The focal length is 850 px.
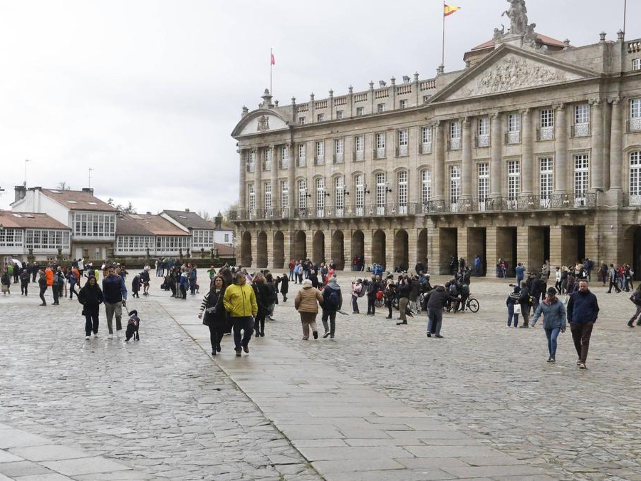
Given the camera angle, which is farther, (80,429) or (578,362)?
(578,362)

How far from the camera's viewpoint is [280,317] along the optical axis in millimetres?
28002

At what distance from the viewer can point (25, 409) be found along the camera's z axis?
11.0 m

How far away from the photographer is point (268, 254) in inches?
3116

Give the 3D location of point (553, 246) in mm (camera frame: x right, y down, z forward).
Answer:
(14912, 410, 54897)

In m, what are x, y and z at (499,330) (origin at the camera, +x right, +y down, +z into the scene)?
(5.13, 2.59, 24.50)

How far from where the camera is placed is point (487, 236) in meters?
59.0

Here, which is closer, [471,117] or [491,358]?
[491,358]

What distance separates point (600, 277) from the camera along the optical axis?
165 ft

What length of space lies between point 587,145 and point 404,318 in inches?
1253

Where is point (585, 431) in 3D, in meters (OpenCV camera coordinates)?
(3.22, 2.32, 10.41)

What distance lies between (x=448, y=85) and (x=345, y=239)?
16.6 m

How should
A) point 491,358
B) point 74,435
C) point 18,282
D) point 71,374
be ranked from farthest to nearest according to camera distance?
point 18,282 > point 491,358 > point 71,374 > point 74,435

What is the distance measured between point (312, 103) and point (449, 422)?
65.1 metres

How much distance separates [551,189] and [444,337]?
118 ft

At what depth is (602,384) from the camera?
14345 millimetres

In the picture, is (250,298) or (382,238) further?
(382,238)

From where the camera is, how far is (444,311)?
3218 centimetres

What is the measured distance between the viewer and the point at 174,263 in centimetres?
5580

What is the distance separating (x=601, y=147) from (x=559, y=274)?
12.4 meters

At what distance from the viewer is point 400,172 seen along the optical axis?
2624 inches

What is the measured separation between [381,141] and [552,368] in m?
52.7

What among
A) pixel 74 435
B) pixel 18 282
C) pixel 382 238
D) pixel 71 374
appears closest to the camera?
pixel 74 435
